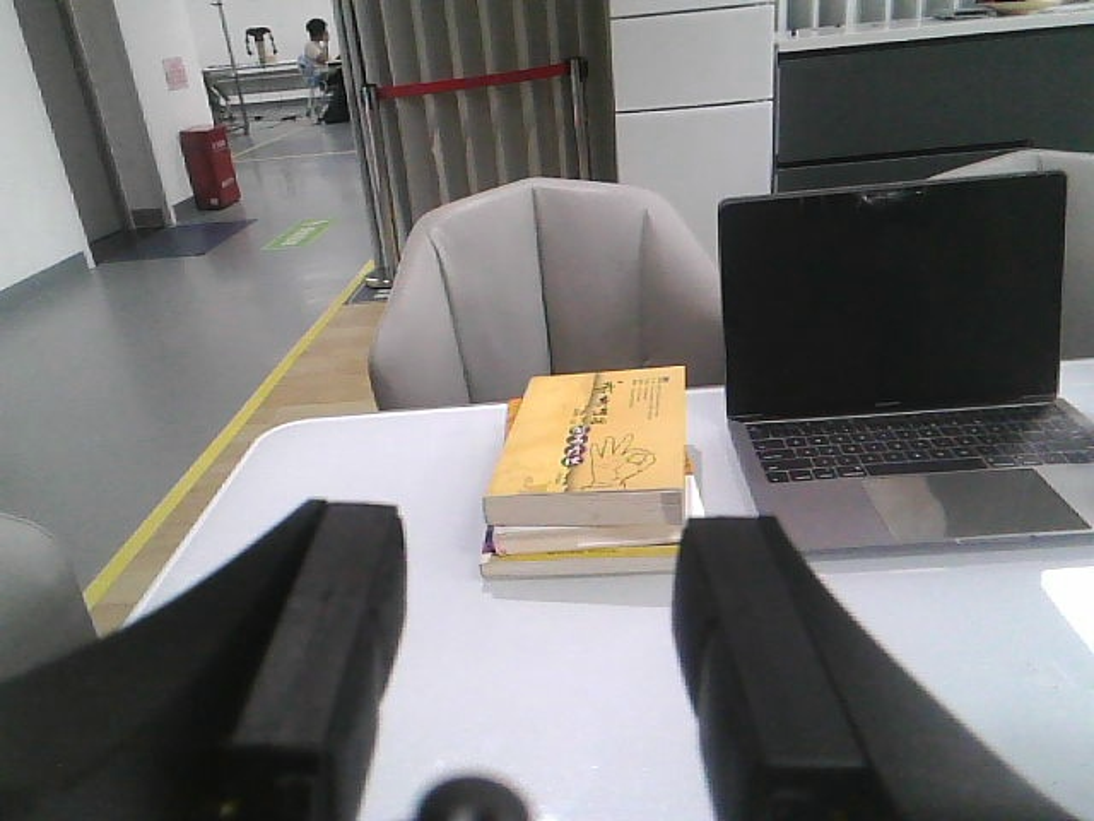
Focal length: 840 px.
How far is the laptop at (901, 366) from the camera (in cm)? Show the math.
Real size ≈ 30.0 cm
Edge pixels: (726, 380), (1058, 355)
Size in the image = √((1058 − 726)² + (380 − 355)²) = 333 px
Distance = focal length × real size / size in the image = 840 × 30.0 / 333 = 75.7 cm
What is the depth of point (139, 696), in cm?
6.9
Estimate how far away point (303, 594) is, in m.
0.094
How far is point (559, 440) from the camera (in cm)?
67.3
